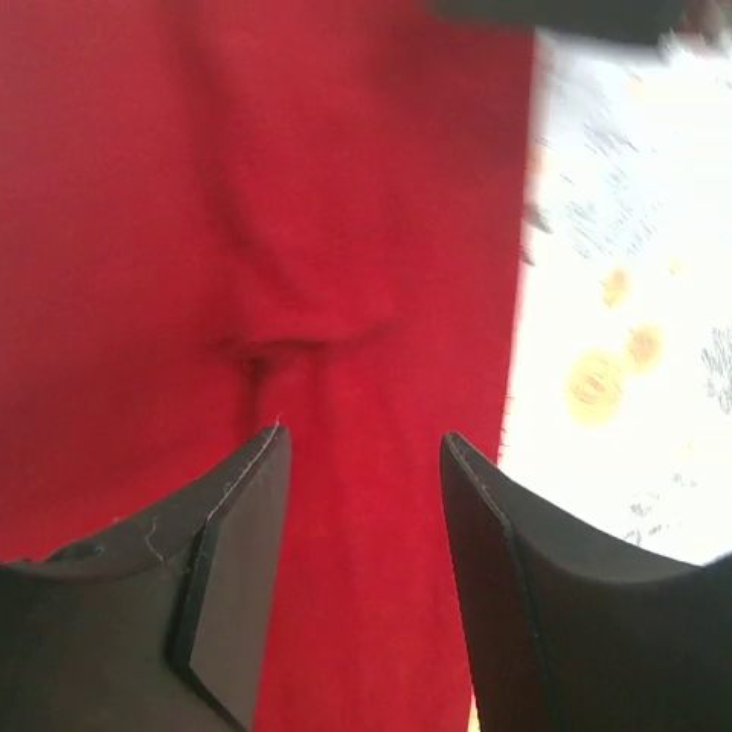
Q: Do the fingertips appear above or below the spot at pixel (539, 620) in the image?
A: Above.
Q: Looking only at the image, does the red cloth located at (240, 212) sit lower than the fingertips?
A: No.
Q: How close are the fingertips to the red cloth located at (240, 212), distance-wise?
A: About 13.6 cm.
